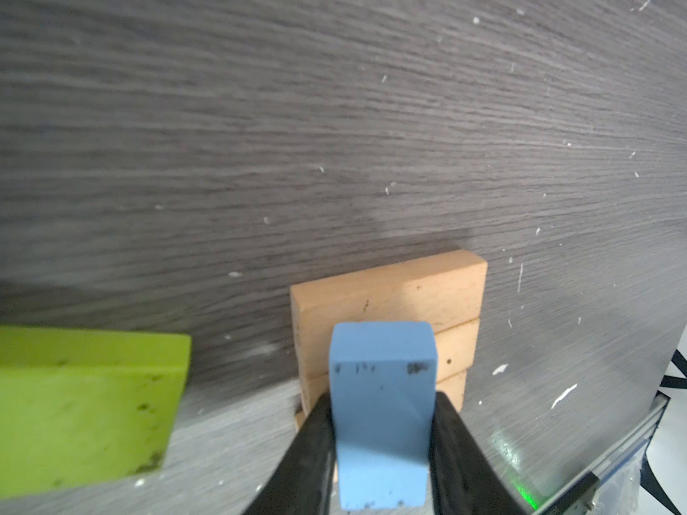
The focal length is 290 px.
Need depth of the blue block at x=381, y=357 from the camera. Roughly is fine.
3 inches.
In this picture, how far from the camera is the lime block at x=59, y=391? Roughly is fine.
3 inches.
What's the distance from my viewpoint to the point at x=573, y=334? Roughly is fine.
8 inches.
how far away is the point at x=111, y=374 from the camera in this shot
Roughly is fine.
3 inches.
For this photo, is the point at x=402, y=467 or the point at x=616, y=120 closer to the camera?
The point at x=402, y=467.
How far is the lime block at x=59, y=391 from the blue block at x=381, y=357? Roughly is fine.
3 inches.
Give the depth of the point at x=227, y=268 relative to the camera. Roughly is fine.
3 inches.
